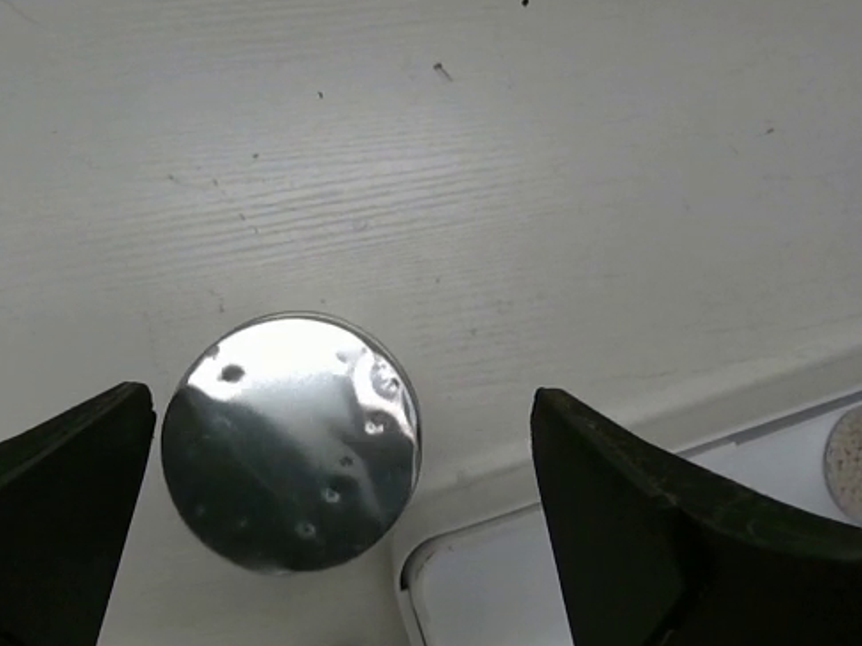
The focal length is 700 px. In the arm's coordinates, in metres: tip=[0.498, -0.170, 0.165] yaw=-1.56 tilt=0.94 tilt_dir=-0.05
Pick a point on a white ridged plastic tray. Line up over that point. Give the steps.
White ridged plastic tray: at (476, 574)
Where the gripper would land: (337, 402)
Gap right in the picture ≈ 0.065 m
Gap up in the picture ≈ -0.081 m
Picture right, in the arm's axes = (cos(yaw), sin(yaw)) = (cos(-1.56), sin(-1.56)) = (0.011, -1.000)
Picture up, in the arm's axes = (-sin(yaw), cos(yaw)) = (1.000, 0.011)
Move = gap right × picture right + gap up × picture up = 0.065 × (0.011, -1.000) + (-0.081) × (1.000, 0.011) = (-0.080, -0.066) m
New position = tip + move = (0.498, -0.170) + (-0.080, -0.066) = (0.418, -0.236) m
Length of the move = √((-0.080)² + (-0.066)²) = 0.104 m
Lined up before moving (within 0.02 m)? 0.104 ≥ 0.02, so no
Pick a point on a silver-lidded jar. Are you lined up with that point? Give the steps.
Silver-lidded jar: at (291, 425)
Where the gripper would land: (337, 402)
Gap right in the picture ≈ -0.010 m
Gap up in the picture ≈ -0.005 m
Picture right, in the arm's axes = (cos(yaw), sin(yaw)) = (cos(-1.56), sin(-1.56)) = (0.011, -1.000)
Picture up, in the arm's axes = (-sin(yaw), cos(yaw)) = (1.000, 0.011)
Move = gap right × picture right + gap up × picture up = -0.010 × (0.011, -1.000) + (-0.005) × (1.000, 0.011) = (-0.005, 0.010) m
New position = tip + move = (0.498, -0.170) + (-0.005, 0.010) = (0.493, -0.160) m
Length of the move = √((-0.005)² + 0.010²) = 0.011 m
Lined up (within 0.02 m)? 0.011 < 0.02, so yes
